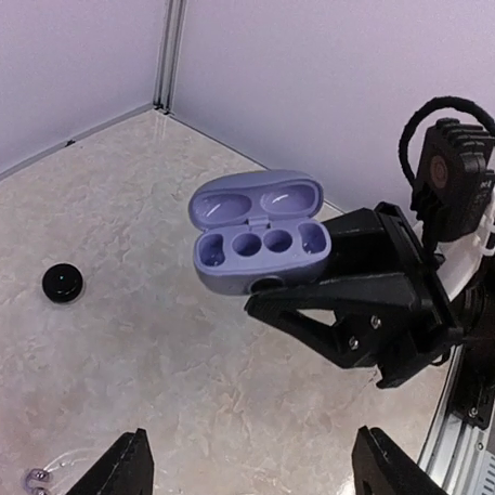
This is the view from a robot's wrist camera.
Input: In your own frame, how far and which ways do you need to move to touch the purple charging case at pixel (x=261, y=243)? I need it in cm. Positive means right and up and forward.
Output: [0.6, 1.9, 9.5]
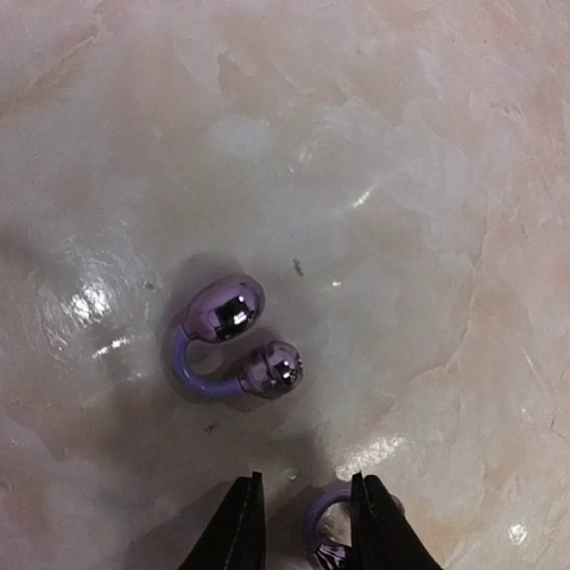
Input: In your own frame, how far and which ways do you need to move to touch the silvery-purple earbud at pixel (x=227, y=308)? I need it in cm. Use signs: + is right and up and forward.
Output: [-1.6, 4.5, 1.2]
